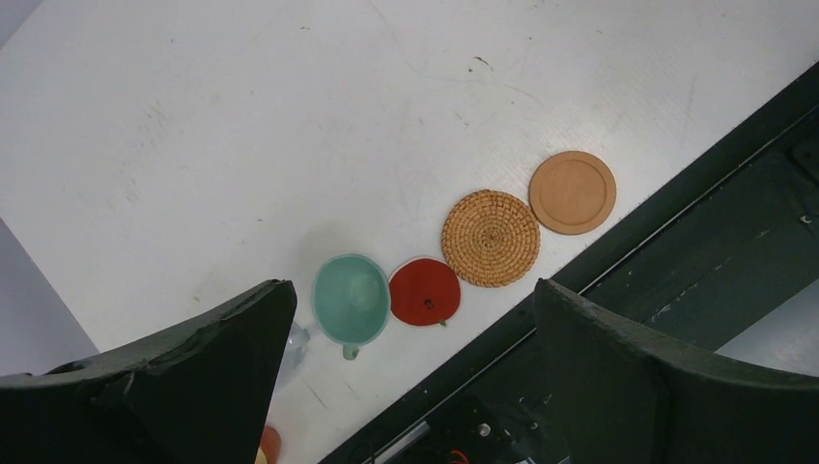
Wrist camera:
In the photo, the tan coaster @ (572,190) appears, relative to the mint cup, more to the right.
Compared with the mint cup, the woven coaster @ (491,238) sits to the right in the photo.
In the photo, the red coaster @ (425,293) appears, relative to the tan coaster @ (572,190), more to the left.
Vertical direction of the red coaster @ (425,293) from the tan coaster @ (572,190) in the frame: down
